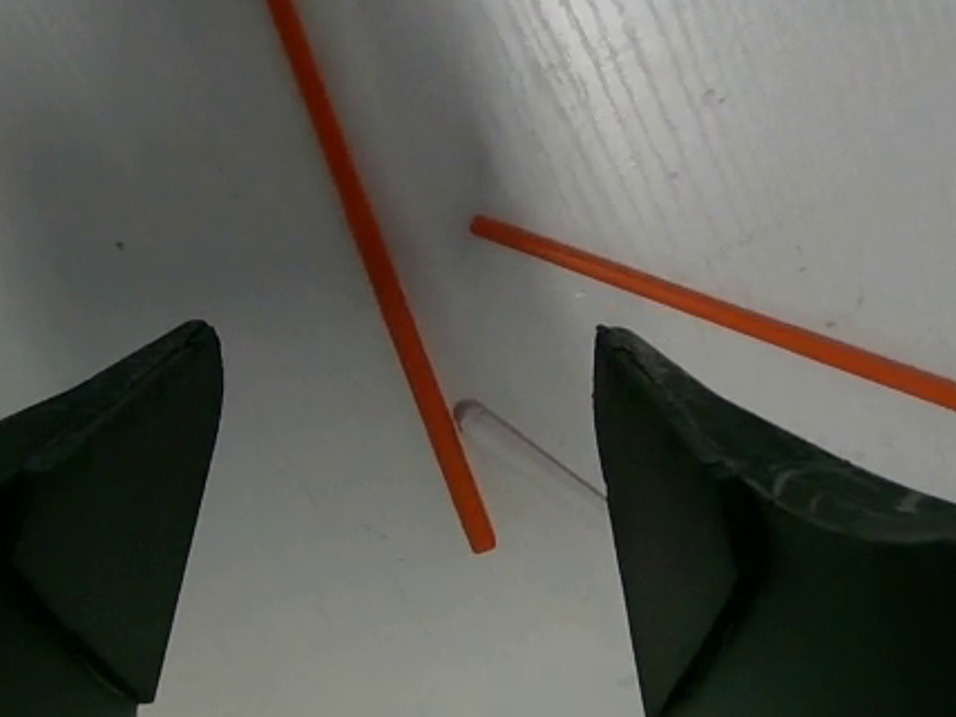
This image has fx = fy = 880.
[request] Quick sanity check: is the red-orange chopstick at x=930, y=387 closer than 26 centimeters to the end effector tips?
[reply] Yes.
